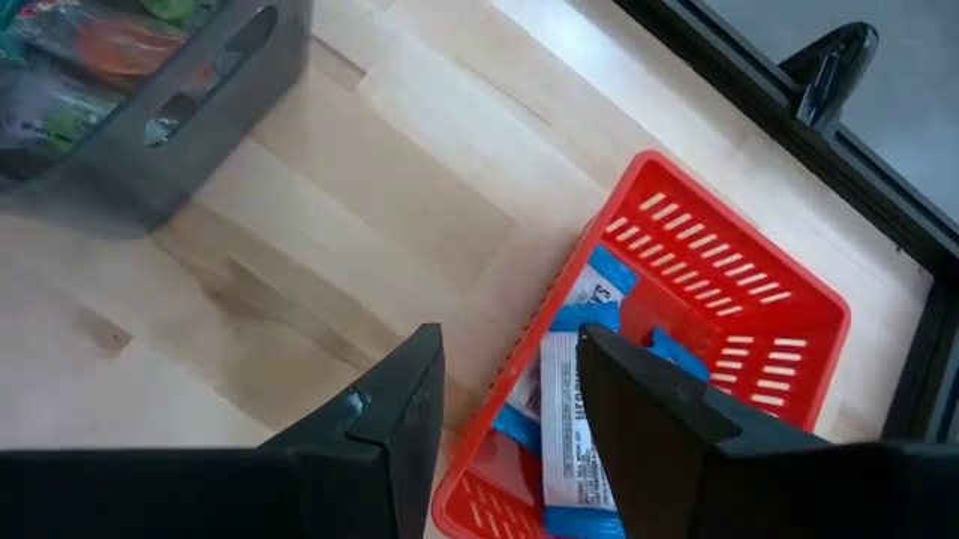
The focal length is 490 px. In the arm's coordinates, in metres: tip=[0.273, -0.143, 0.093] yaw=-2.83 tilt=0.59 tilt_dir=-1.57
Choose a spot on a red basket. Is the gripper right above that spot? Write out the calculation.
Red basket: pixel (705, 300)
Where the gripper would land: (452, 354)
Error right in the image ≈ 0.122 m
Error up in the image ≈ 0.026 m
Image right, in the arm's axes = (cos(yaw), sin(yaw)) = (cos(-2.83), sin(-2.83)) = (-0.952, -0.307)
Image up, in the arm's axes = (-sin(yaw), cos(yaw)) = (0.307, -0.952)
Move = error right × image right + error up × image up = 0.122 × (-0.952, -0.307) + 0.026 × (0.307, -0.952) = (-0.108, -0.062) m
Goal = tip + move = (0.273, -0.143) + (-0.108, -0.062) = (0.165, -0.205) m
Length of the move = √((-0.108)² + (-0.062)²) = 0.125 m
Lined up (within 0.02 m)? 0.125 ≥ 0.02, so no
